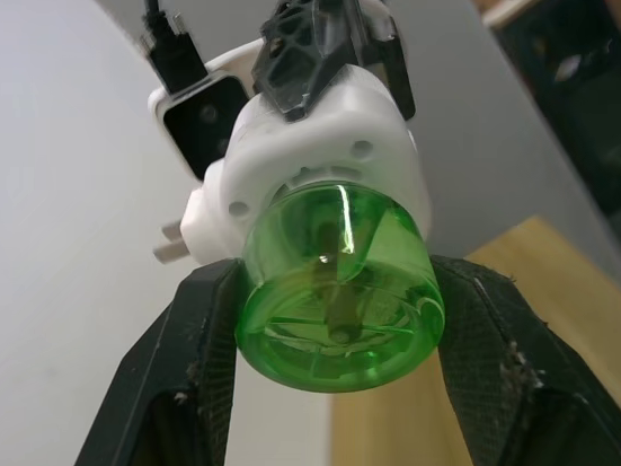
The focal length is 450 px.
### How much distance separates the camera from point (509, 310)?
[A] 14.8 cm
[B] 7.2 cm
[B] 7.2 cm

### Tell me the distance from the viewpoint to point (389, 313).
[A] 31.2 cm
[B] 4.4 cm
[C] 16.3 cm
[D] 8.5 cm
[D] 8.5 cm

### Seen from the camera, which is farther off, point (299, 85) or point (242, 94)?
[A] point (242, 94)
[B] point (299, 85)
[A] point (242, 94)

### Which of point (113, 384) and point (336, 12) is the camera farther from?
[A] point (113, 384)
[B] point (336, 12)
[B] point (336, 12)

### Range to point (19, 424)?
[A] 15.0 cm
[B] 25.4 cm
[B] 25.4 cm

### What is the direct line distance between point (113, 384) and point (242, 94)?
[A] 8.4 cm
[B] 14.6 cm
[B] 14.6 cm

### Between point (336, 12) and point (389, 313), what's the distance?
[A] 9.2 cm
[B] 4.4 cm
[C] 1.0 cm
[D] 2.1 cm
[A] 9.2 cm

